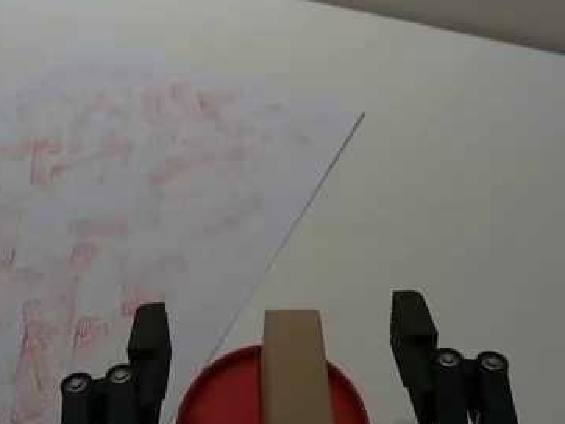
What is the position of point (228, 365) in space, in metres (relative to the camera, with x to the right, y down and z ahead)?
(-0.020, 0.056, 0.229)

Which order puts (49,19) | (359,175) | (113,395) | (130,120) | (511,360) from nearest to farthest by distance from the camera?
(113,395), (511,360), (359,175), (130,120), (49,19)

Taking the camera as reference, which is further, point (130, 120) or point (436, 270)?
point (130, 120)

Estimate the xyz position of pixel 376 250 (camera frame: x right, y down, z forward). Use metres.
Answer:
(0.043, 0.017, 0.288)

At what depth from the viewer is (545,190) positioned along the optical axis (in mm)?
323

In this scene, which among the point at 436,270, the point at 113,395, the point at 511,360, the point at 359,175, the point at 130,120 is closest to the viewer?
the point at 113,395

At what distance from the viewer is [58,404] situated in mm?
224

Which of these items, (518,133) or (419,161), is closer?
(419,161)

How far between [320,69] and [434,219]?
0.148 m

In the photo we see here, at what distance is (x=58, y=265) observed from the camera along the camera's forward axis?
27.1 cm

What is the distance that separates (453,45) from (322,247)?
224mm

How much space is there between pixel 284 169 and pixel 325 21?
0.590 feet

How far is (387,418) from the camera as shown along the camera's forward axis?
0.228 meters

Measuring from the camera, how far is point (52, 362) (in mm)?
236

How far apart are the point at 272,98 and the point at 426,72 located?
11.0 cm

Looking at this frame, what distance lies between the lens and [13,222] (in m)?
0.289

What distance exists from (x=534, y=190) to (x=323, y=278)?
0.423 feet

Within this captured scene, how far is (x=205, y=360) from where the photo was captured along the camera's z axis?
242 mm

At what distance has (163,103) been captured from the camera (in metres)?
0.367

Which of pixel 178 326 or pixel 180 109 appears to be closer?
pixel 178 326

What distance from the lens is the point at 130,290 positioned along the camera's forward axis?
264 mm

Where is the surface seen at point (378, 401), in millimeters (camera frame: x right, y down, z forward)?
(35, 69, 233)

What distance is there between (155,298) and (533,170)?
0.211 metres
